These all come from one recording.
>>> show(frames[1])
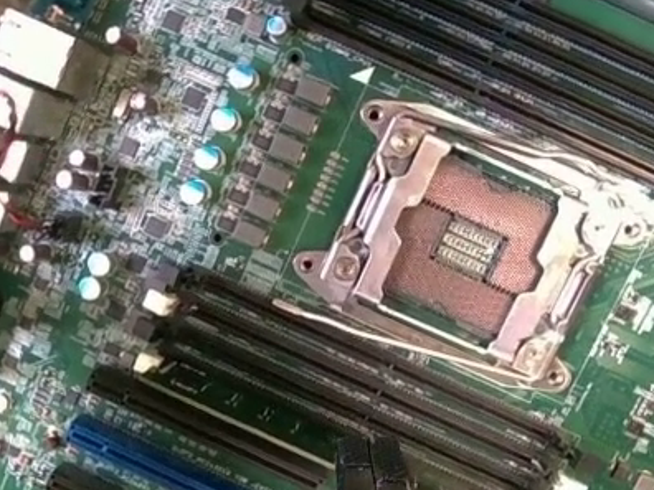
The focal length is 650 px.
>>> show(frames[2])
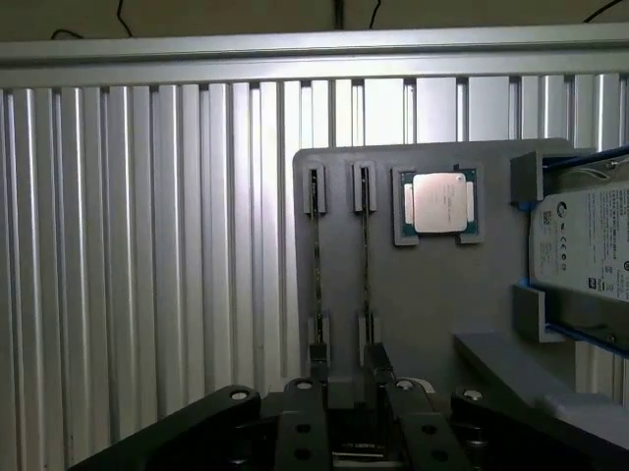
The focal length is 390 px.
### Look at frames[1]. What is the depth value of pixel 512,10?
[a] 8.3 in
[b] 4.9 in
[a]

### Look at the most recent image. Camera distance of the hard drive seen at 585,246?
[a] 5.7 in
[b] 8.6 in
[b]

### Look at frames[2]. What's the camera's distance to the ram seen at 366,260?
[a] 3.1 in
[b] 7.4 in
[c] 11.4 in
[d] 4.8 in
[c]

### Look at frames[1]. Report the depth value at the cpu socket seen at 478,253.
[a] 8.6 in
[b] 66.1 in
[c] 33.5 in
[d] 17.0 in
[a]

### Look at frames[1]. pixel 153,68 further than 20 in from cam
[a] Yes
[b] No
[b]

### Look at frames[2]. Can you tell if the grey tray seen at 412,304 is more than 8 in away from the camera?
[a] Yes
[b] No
[a]

